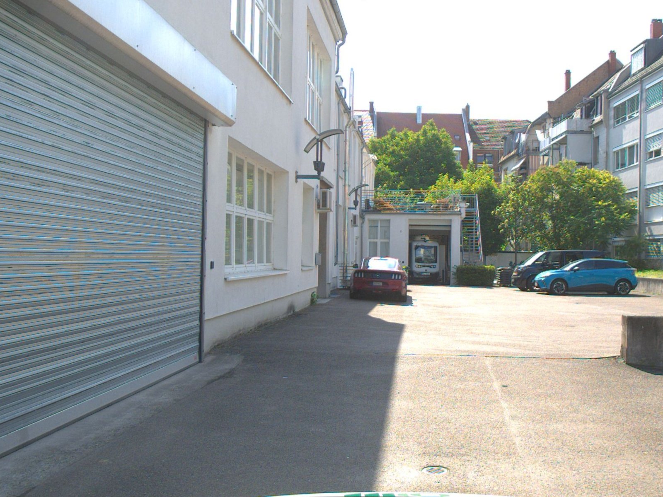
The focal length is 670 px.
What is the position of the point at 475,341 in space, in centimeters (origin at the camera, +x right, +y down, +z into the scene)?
(241, 149, 1115)

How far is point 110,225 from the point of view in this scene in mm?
6586

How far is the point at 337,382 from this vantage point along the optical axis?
25.6 ft

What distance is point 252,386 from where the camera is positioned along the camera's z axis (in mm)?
7544

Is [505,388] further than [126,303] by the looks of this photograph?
Yes

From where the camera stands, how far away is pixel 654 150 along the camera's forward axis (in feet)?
135

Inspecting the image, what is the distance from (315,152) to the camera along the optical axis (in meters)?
18.6

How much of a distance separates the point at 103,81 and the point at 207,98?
2019 millimetres

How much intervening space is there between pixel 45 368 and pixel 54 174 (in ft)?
4.84

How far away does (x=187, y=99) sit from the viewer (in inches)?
318

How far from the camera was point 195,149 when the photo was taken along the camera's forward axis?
887 cm

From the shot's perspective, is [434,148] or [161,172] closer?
[161,172]

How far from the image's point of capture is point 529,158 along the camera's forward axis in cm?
6316

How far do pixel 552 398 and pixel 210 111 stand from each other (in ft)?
17.8

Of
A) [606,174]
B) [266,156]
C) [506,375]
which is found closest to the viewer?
[506,375]

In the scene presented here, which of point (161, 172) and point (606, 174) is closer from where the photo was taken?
point (161, 172)

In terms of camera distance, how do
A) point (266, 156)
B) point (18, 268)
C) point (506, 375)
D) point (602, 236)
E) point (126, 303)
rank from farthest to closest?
point (602, 236), point (266, 156), point (506, 375), point (126, 303), point (18, 268)

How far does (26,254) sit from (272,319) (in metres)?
8.69

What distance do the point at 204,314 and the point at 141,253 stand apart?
7.42 ft

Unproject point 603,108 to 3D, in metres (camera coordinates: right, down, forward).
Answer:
(19.89, -9.72, 47.98)

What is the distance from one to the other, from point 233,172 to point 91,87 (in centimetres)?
586

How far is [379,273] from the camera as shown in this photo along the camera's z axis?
2143 centimetres

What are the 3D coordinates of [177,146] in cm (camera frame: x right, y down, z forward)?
(-184, -116, 811)
